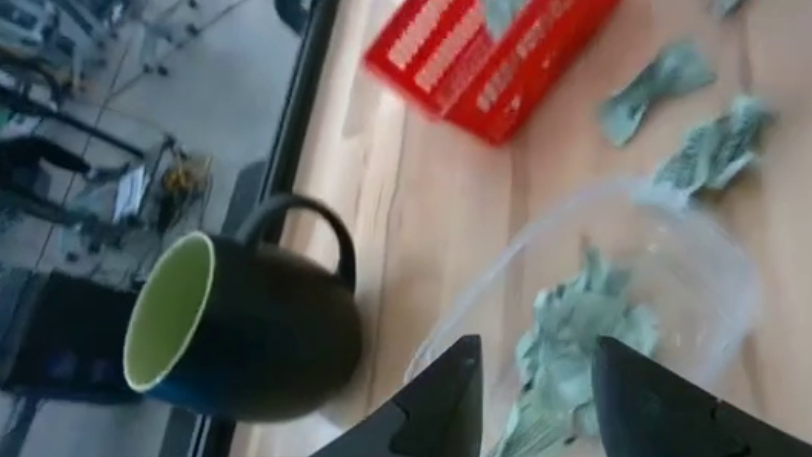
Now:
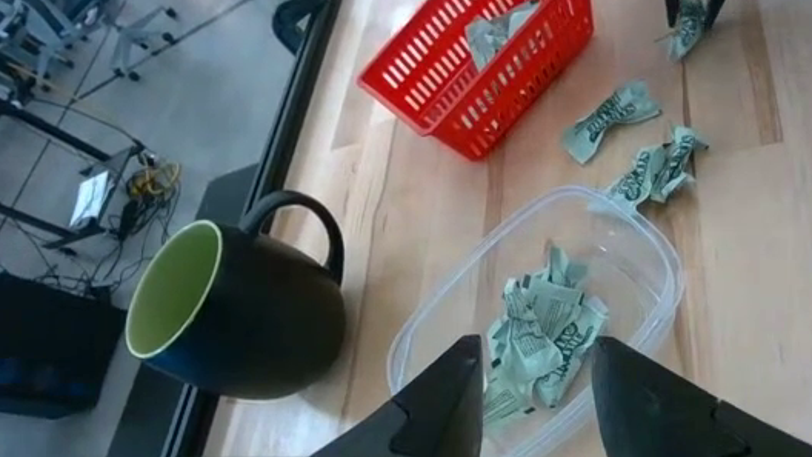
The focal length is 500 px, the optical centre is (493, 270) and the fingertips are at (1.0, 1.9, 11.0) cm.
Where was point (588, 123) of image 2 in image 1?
[625, 97]
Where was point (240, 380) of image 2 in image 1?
[252, 404]
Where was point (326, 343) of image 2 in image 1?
[341, 358]
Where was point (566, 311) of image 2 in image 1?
[609, 325]
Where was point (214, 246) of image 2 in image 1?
[206, 263]
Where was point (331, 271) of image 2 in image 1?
[342, 279]
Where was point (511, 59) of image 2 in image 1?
[530, 26]
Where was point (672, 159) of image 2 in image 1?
[731, 136]
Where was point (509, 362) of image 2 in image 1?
[544, 386]
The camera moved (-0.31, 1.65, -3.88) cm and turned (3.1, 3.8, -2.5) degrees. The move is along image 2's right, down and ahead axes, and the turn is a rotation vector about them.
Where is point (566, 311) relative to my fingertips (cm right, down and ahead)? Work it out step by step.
In image 1: (609, 325)
Lens distortion: small
With the camera's turn undone = (609, 325) rotated by (-3.1, -3.8, 2.5) degrees = (572, 356)
Shift in y = 356 - 311 = 45 px
Pixels from centre = 356 - 270 = 86 px
Depth = (focal length * move down - pixels from centre * move ahead) / shift = (500 * 1.65 - 86 * (-3.88)) / 45 = (825 - (-333.68)) / 45 = 1158.68 / 45 = 25.7 cm
Right of the camera = (x - centre x) * depth / focal length = (566 - 493) * 25.7 / 500 = 3.8 cm
Down from the camera = (y - centre y) * depth / focal length = (311 - 270) * 25.7 / 500 = 2.1 cm
From the fingertips = (right, down, depth) - fingertips = (3.8, 2.1, 25.7) - (1.0, 1.9, 11.0) = (2.8, 0.2, 14.7) cm
Would closing now pinch that exact spot? no
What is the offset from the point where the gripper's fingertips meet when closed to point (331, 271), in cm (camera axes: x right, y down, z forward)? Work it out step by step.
In image 1: (342, 279)
Lens distortion: small
With the camera's turn undone = (342, 279) rotated by (-3.1, -3.8, 2.5) degrees = (304, 299)
Shift in y = 299 - 271 = 28 px
Pixels from centre = 299 - 270 = 29 px
Depth = (focal length * move down - pixels from centre * move ahead) / shift = (500 * 1.65 - 29 * (-3.88)) / 28 = (825 - (-112.52)) / 28 = 937.52 / 28 = 33.5 cm
Right of the camera = (x - centre x) * depth / focal length = (331 - 493) * 33.5 / 500 = -10.9 cm
Down from the camera = (y - centre y) * depth / focal length = (271 - 270) * 33.5 / 500 = 0.1 cm
From the fingertips = (right, down, depth) - fingertips = (-10.9, 0.1, 33.5) - (1.0, 1.9, 11.0) = (-11.9, -1.8, 22.5) cm
Would closing now pinch that exact spot? no
